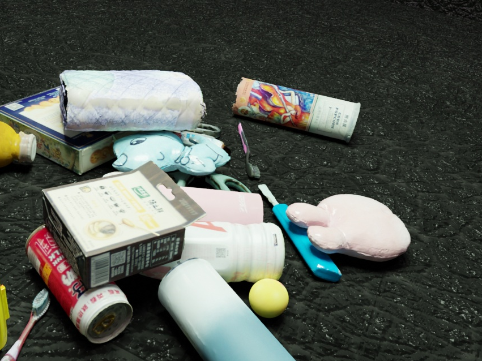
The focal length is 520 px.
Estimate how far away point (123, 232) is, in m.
0.488
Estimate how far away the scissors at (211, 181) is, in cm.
72.7
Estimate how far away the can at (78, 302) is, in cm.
51.4
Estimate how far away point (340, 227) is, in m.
0.628
